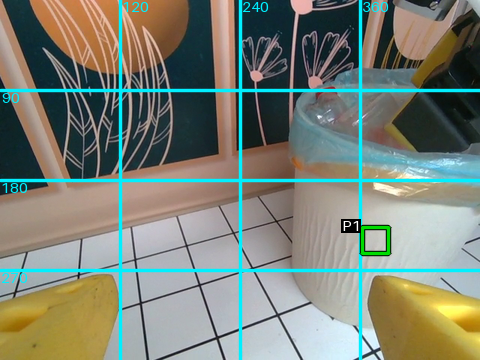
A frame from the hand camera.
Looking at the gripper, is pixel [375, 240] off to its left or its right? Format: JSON {"value": "right"}
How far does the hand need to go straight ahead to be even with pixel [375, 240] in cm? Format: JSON {"value_cm": 21.5}
